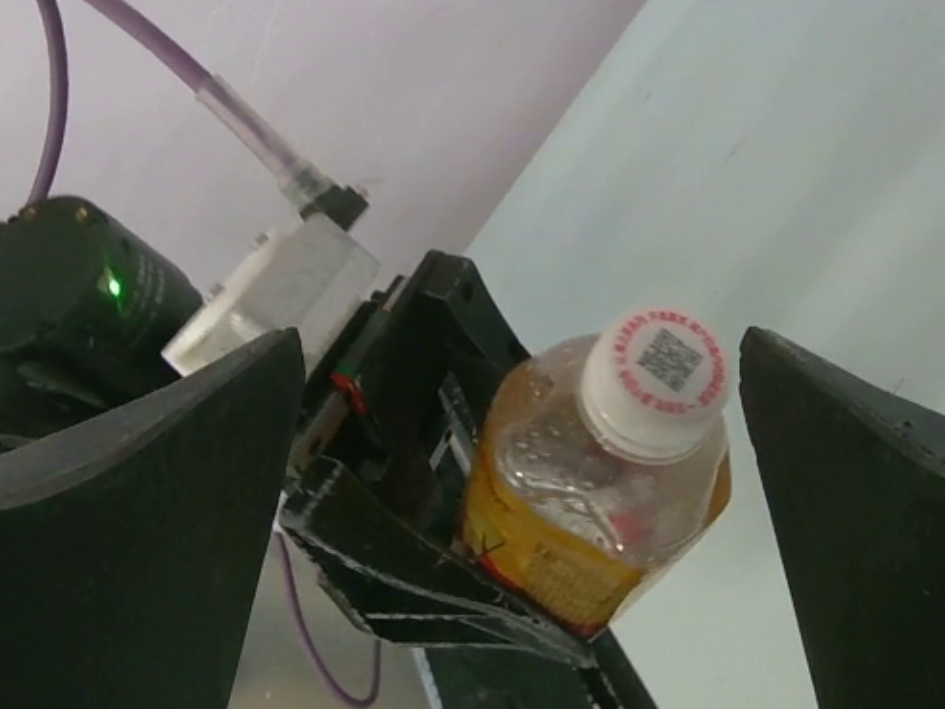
1. State which side of the image the white cap at column 642, row 410 should be moved toward to align with the gripper.
(A) right
(B) left
(B)
2. The gripper should back off from the short amber-filled plastic bottle; which way should it move sideways?
(A) right
(B) left
(B)
